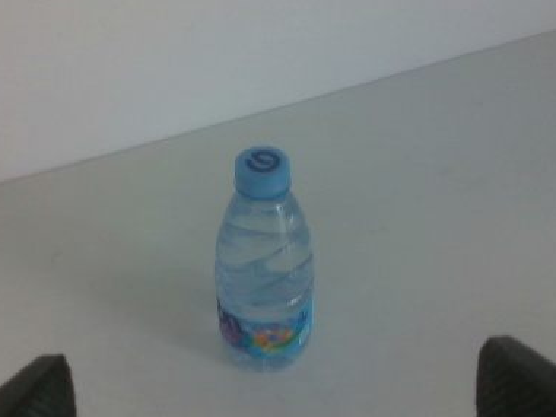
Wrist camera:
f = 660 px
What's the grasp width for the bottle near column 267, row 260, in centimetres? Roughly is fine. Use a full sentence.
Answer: The bottle near column 267, row 260 measures 6cm across.
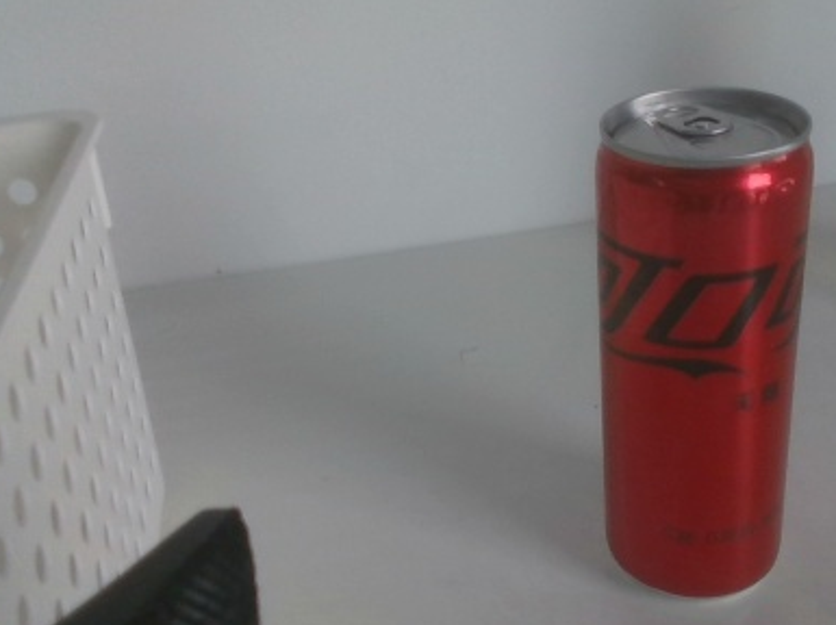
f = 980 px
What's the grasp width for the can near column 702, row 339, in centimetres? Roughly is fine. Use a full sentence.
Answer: The can near column 702, row 339 measures 5cm across.
